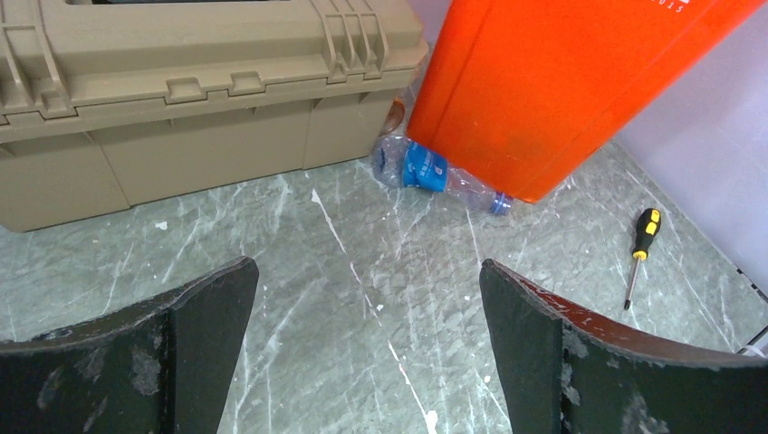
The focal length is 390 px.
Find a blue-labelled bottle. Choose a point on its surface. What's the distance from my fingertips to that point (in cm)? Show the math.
Where the fingertips would meet: at (366, 265), depth ≈ 14.9 cm
Blue-labelled bottle: at (408, 166), depth ≈ 51.7 cm
Ahead = object depth - fingertip depth = 51.7 - 14.9 = 36.8 cm
Right of the fingertips ≈ 4.0 cm
Down from the fingertips ≈ -8.7 cm
Straight-line distance = √(ahead² + right² + down²) = √(36.8² + 4.0² + (-8.7)²) = 38.0 cm
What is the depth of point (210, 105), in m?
0.330
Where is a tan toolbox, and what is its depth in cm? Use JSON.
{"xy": [171, 99], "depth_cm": 30.6}
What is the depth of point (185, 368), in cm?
9.5
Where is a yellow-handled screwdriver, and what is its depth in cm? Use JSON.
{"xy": [648, 221], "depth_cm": 60.3}
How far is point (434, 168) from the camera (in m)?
0.519
